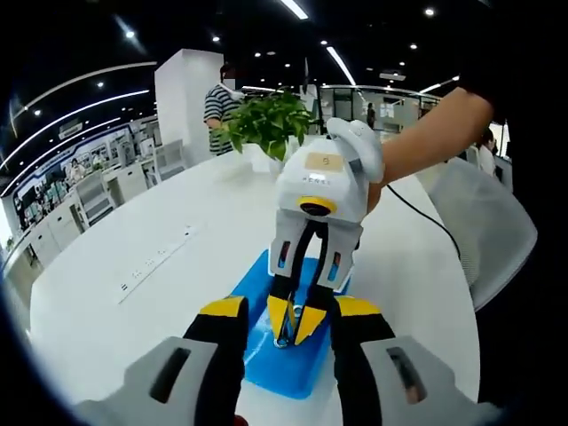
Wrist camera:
How long would a straight line from point 307,185 to point 283,286 be (cm)? No need to be exact. Just the number.
10
What's the distance to point 158,293 from the camera position (cm)? No need to be exact. Just the number.
24
Depth ordering question: point 154,232 in front of point 307,185 relative to the camera?
nope
How far apart, point to point, are point 154,232 and point 158,293 (cm)? No need to be exact. Just the number.
23
what is distance of point 169,280 to the camera
(in cm) No need to be exact. Just the number.
27
Work out how far point 307,303 is from the camera's viewpoint. (in cm) No need to be exact. Just the number.
15
